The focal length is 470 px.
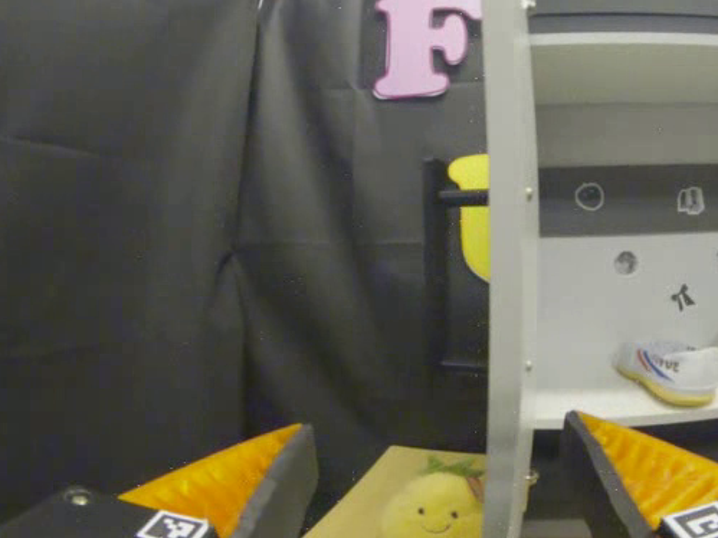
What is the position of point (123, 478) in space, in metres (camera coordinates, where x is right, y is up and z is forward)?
(-0.525, -0.536, 0.812)

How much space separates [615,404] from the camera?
0.48 meters

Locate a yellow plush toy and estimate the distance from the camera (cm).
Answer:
(433, 518), 60.1 cm

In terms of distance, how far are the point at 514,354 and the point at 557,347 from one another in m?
0.62

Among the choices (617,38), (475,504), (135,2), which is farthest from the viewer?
(135,2)

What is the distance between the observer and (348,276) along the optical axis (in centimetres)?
111.0

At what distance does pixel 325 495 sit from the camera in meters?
1.20

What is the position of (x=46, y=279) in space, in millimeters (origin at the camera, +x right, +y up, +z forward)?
(-597, -52, 732)

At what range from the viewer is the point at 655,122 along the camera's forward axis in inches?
24.56

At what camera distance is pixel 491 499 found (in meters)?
0.22

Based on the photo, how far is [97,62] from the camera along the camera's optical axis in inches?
30.66

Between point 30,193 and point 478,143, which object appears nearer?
point 30,193

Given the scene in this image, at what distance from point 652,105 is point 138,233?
105.7cm

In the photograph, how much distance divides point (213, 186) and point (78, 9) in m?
0.60

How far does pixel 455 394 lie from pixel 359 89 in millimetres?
902

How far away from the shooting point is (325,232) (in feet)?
3.69

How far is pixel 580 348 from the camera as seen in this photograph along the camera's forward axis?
726mm

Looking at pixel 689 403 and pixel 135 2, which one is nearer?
pixel 689 403
